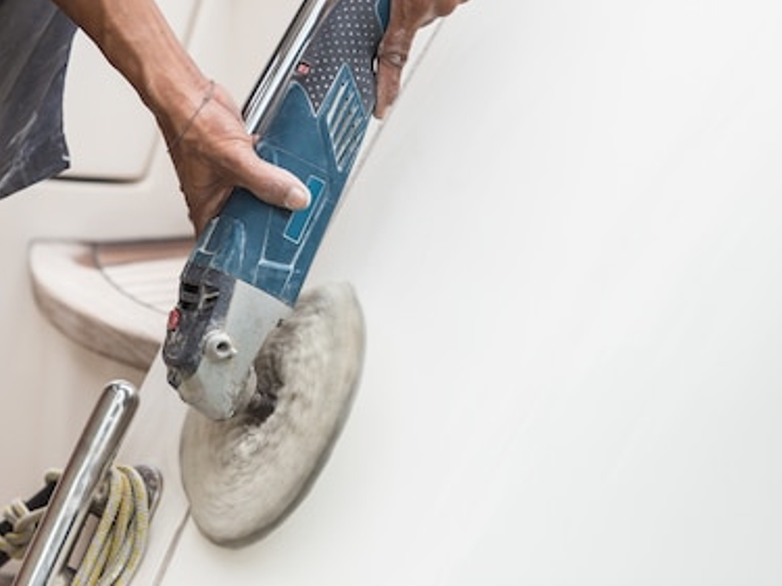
From the viewpoint of this photo, the blue grinder body located at (263, 232) is 2.11 m away.
The maximum extent of the gray polishing disc located at (276, 422) is roughly 0.19 m.
Straight-line distance, the gray polishing disc located at (276, 422) to the blue grinder body located at (263, 232): 0.13 m.
